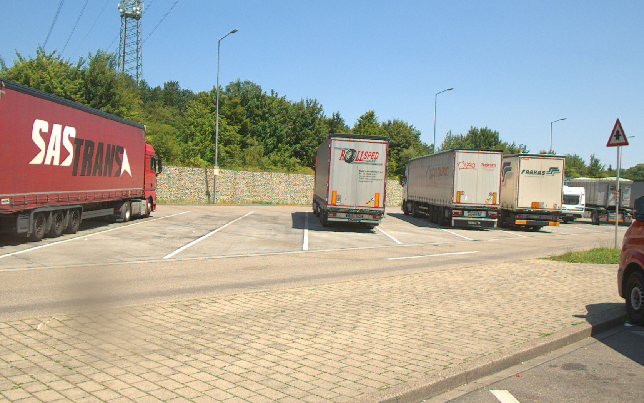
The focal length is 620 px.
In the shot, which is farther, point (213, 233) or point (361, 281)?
point (213, 233)

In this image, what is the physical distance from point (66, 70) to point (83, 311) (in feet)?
131

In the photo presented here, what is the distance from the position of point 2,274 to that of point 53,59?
122 feet

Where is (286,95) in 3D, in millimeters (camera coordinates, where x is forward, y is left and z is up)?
(59076, 3413, 9576)

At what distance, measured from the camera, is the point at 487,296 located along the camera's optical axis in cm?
930

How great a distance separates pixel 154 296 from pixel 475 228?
26284mm

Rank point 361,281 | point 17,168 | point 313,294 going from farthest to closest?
point 17,168, point 361,281, point 313,294

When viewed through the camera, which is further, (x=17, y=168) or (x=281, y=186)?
(x=281, y=186)

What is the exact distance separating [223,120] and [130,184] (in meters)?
28.1

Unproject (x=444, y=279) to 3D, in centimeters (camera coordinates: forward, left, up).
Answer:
(1106, -218, -132)

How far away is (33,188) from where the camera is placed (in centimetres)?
1684

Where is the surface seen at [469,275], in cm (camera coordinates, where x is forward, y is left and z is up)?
(1182, -281, -133)

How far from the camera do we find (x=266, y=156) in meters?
55.6

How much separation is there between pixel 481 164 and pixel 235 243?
16.9 metres

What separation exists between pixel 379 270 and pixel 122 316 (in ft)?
23.4

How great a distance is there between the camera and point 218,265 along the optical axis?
1406 cm

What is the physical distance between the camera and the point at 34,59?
1713 inches

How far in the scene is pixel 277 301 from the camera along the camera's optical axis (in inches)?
330

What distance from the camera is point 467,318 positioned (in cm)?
772

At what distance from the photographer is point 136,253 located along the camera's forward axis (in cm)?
1624

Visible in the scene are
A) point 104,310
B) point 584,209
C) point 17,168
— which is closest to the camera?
point 104,310

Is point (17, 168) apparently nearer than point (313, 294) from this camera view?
No

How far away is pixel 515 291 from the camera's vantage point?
9.90 meters
